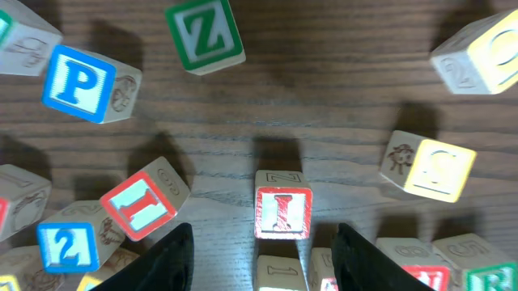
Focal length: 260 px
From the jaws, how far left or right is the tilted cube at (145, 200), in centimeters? That's 5.9cm to the left.
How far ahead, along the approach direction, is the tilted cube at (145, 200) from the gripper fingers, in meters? The tilted cube at (145, 200): 0.039m.
